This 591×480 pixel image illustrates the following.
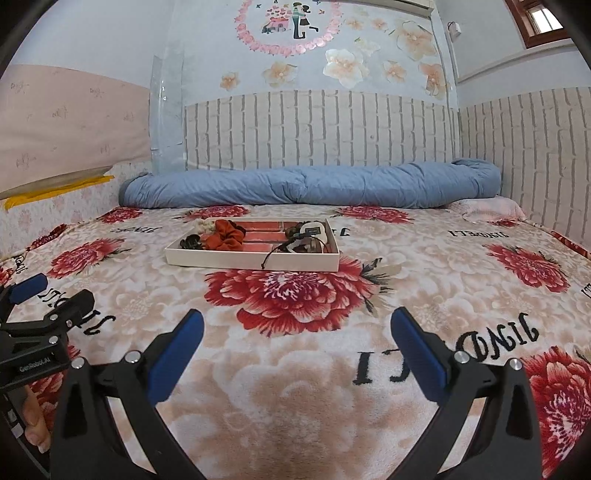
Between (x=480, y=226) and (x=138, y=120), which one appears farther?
(x=138, y=120)

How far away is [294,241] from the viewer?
453 millimetres

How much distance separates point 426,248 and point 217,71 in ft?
5.052

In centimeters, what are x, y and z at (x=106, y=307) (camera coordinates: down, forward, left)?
(10.3, 25.5, 30.0)

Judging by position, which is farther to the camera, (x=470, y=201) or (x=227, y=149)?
(x=227, y=149)

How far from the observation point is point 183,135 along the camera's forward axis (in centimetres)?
126.5

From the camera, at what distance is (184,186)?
0.955 meters

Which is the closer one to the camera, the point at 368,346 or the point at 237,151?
the point at 368,346

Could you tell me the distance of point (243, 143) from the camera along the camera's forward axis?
1.284 metres

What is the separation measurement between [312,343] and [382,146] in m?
1.321

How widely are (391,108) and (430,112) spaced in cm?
28.2

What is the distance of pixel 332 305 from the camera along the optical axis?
0.304m

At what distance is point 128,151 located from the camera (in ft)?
3.297

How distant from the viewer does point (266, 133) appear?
1.256 meters

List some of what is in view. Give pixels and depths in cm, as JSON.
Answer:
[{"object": "tray", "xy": [255, 261], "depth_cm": 39.0}, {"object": "blanket", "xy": [296, 369], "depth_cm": 19.4}, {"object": "crinkled rust cloth scrunchie", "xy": [224, 236], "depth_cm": 45.3}]

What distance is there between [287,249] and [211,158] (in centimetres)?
116.9

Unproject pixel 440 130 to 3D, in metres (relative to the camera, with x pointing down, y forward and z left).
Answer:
(-0.736, 1.145, -0.947)

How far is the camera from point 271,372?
0.623 feet
